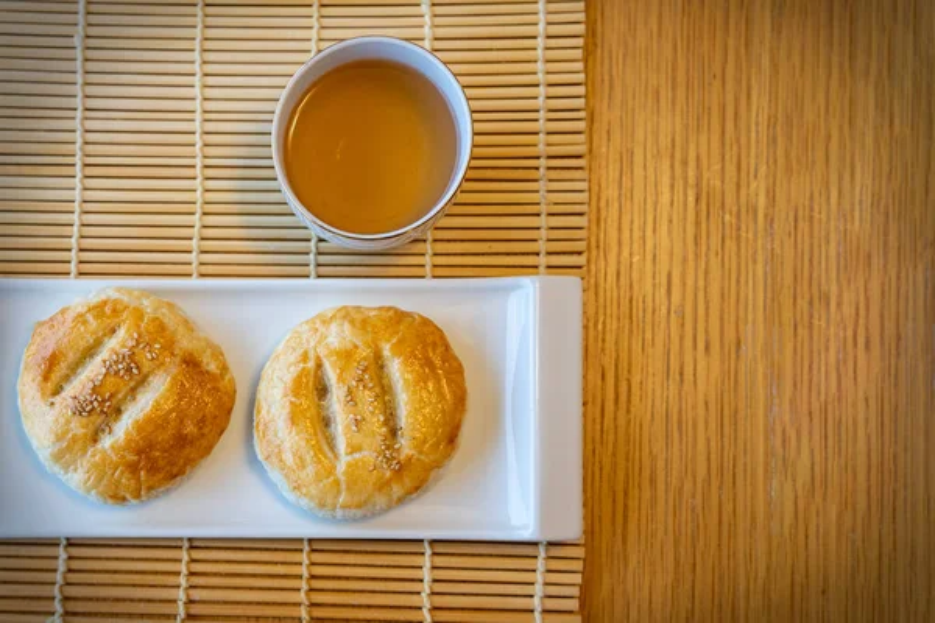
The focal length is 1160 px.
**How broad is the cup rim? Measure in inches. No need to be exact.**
About 3 inches.

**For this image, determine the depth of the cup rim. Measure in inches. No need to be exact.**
About 15 inches.

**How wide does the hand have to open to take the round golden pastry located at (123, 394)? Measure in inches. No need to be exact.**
About 3 inches.

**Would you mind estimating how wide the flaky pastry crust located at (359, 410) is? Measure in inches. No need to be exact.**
About 3 inches.

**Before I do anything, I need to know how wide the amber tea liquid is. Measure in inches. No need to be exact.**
About 2 inches.

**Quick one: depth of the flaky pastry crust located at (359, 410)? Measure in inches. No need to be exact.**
About 15 inches.

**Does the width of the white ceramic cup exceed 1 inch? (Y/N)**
Y.

